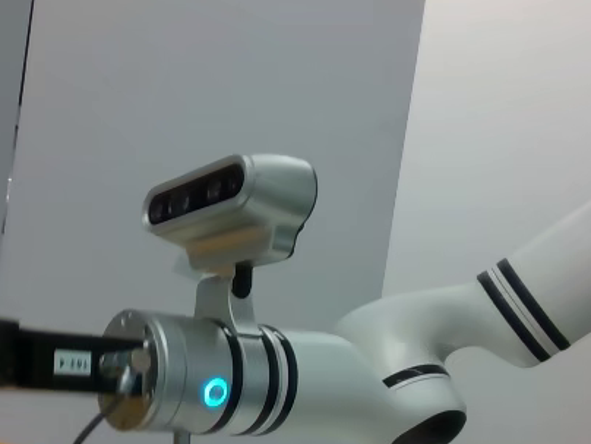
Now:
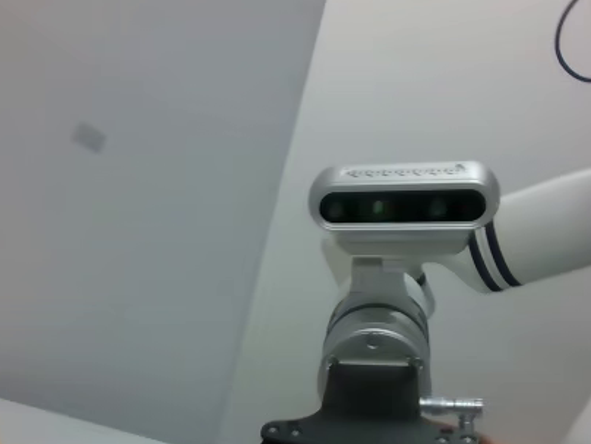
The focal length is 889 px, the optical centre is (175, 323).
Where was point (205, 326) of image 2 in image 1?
out of view
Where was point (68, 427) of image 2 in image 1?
out of view
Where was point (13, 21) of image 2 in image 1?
[114, 170]
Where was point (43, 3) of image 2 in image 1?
[140, 152]
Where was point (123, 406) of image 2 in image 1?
out of view
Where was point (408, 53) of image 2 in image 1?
[522, 172]
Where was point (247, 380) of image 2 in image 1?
out of view
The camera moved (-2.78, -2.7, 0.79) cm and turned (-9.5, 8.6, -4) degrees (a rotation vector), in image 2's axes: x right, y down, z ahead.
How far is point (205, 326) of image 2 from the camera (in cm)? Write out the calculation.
Match in image 1: out of view, so can't triangulate
Depth ≈ 95.0 cm
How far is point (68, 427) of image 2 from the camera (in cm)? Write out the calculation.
Match in image 1: out of view, so can't triangulate
Depth ≈ 82.7 cm
